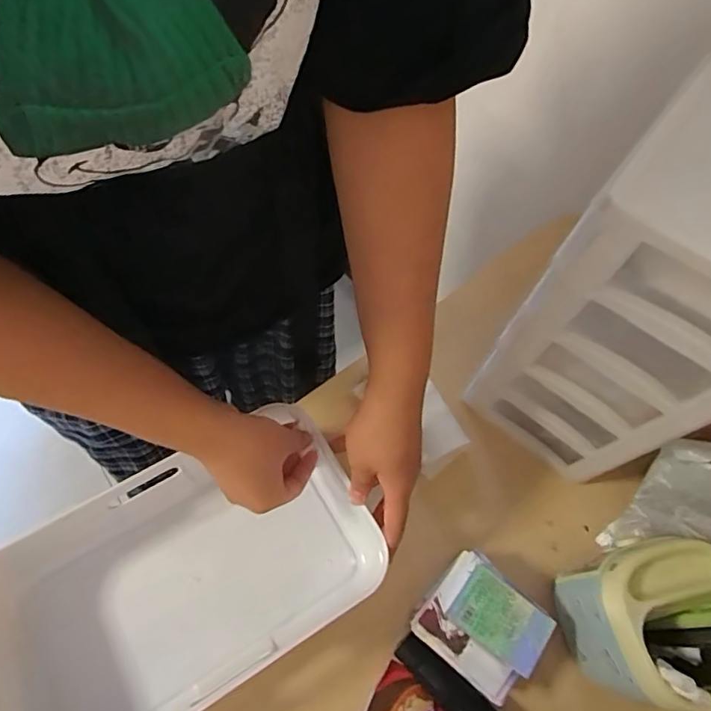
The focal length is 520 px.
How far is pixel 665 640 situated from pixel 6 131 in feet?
1.748

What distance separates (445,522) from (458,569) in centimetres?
6.2

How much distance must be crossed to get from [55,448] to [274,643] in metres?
1.010

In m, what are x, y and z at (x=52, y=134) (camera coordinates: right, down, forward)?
(-0.115, -0.084, 0.190)

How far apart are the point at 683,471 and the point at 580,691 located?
0.203 metres

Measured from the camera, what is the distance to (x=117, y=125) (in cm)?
20.1

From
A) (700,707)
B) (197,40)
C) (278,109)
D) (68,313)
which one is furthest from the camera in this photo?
(700,707)

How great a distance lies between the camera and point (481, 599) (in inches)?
17.03

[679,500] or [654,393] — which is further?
[679,500]

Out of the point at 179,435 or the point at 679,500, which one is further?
the point at 679,500

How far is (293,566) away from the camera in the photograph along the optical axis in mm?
486

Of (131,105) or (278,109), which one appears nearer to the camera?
(131,105)

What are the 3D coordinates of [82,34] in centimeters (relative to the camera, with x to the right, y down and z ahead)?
(-9.2, -10.8, 16.8)

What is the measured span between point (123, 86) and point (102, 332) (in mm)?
180

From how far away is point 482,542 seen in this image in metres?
0.509

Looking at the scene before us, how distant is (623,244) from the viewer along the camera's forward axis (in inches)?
12.05

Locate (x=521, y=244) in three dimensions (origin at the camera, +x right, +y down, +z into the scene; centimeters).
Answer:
(22.4, -15.2, 72.5)

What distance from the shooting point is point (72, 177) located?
215 mm

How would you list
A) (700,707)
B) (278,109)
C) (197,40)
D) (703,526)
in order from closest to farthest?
(197,40) → (278,109) → (700,707) → (703,526)

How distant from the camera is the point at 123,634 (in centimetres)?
44.2

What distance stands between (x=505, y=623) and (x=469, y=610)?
0.091ft

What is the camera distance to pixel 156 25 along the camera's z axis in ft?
0.590

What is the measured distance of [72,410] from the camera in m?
0.307
